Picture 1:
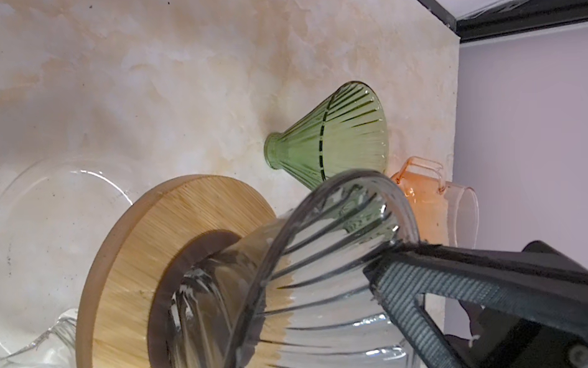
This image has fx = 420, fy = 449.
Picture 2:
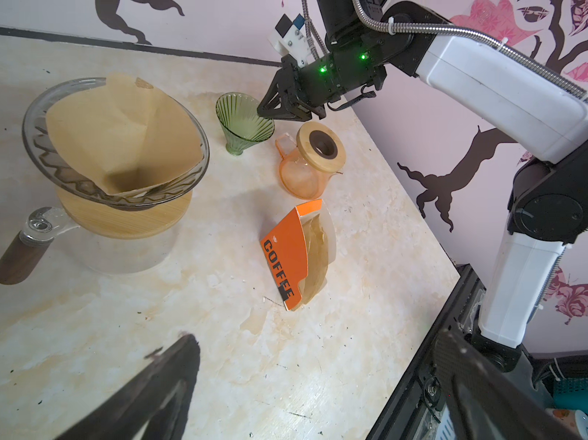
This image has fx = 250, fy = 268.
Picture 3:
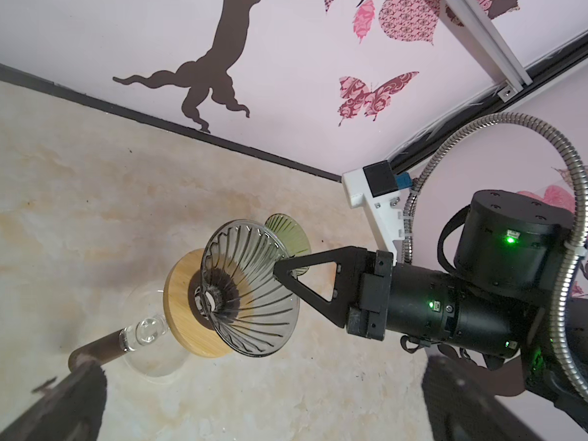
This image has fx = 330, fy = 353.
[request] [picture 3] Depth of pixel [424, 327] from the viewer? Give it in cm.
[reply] 29.0
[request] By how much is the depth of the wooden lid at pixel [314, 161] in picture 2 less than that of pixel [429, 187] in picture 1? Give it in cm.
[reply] 10.8
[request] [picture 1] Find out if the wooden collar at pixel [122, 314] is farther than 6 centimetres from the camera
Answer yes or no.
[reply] Yes
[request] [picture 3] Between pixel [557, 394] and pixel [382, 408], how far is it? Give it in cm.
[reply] 42.1
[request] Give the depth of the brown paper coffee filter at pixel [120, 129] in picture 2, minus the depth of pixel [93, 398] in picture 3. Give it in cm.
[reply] 12.8
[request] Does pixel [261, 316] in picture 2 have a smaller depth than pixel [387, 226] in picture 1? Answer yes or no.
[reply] No
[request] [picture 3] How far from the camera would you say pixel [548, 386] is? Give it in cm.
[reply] 25.9
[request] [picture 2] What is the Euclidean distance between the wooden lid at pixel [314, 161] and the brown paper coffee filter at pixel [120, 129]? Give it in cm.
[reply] 26.4
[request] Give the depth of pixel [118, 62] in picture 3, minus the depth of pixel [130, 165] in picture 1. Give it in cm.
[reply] 20.4
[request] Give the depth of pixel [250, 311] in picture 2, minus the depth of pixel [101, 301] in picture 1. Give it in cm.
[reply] 23.8
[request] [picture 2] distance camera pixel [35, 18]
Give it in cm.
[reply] 39.7
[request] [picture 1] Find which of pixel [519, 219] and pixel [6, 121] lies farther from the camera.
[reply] pixel [519, 219]
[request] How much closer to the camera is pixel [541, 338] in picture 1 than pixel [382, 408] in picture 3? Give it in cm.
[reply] 46.4
